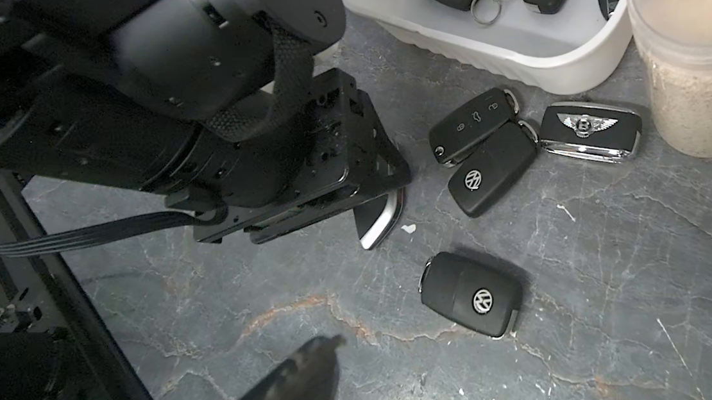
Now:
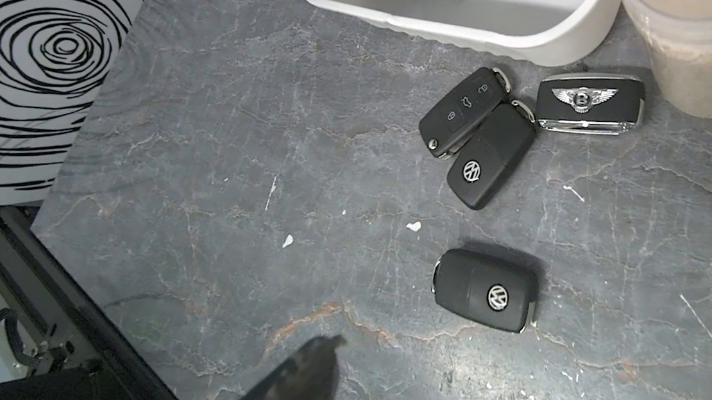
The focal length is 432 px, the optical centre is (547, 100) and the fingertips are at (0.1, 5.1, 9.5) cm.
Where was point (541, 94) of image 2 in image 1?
[546, 118]
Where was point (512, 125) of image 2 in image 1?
[516, 142]
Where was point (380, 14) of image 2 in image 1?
[409, 23]
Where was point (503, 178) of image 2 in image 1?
[502, 190]
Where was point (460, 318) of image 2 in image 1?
[442, 320]
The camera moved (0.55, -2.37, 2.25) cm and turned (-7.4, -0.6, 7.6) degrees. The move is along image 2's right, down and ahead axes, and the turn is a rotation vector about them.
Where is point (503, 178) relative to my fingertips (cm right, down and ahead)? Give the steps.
Same point in image 1: (502, 190)
Lens distortion: small
With the camera's turn undone = (502, 190) rotated by (7.4, 0.6, -7.6) degrees = (516, 138)
Parallax in y = 138 - 178 = -40 px
Pixels from centre = 138 - 100 = 38 px
Depth = (focal length * move down - pixels from centre * move ahead) / parallax = (432 * (-2.37) - 38 * 2.25) / (-40) = (-1023.84 - 85.5) / (-40) = -1109.34 / (-40) = 27.7 cm
Right of the camera ≈ -2.8 cm
Down from the camera ≈ 4.7 cm
From the fingertips = (right, down, depth) - fingertips = (-2.8, 4.7, 27.7) - (0.1, 5.1, 9.5) = (-2.9, -0.4, 18.2) cm
Would closing now pinch that exact spot? no
